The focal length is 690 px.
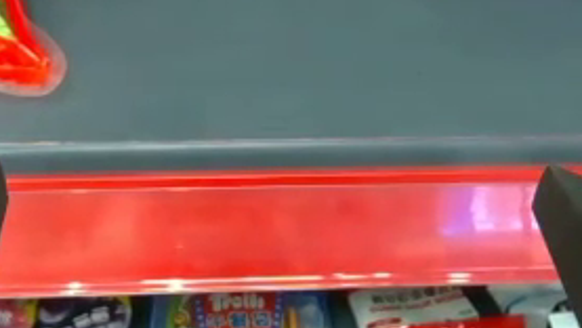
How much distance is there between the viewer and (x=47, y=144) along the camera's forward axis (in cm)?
22.2

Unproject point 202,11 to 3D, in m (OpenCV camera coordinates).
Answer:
(-0.038, -0.064, 0.295)

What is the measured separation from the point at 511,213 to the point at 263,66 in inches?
4.08

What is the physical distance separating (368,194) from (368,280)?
34mm

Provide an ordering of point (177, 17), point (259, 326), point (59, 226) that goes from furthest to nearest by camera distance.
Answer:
point (259, 326), point (177, 17), point (59, 226)

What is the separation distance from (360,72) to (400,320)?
0.412 meters

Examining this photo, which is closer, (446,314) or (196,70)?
(196,70)

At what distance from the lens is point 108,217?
0.727 feet

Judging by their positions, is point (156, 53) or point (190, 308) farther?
point (190, 308)

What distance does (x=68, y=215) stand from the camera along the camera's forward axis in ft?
0.720

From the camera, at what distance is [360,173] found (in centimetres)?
22.7

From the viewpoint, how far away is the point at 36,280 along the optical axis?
229 mm

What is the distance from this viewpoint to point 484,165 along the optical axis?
23.5 centimetres

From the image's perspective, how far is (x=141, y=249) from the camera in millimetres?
228

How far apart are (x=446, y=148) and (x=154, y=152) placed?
9.7 centimetres

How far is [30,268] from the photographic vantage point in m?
0.227

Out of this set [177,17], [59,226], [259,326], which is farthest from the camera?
[259,326]

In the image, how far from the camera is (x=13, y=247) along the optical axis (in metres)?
0.222

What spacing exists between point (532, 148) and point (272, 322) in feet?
1.437

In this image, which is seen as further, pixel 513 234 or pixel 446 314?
pixel 446 314

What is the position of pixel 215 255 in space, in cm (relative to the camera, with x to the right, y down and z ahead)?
(-2.6, 3.1, 23.3)

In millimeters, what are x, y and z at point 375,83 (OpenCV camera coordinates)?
(30, -29, 260)

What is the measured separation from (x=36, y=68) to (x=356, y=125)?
116 mm
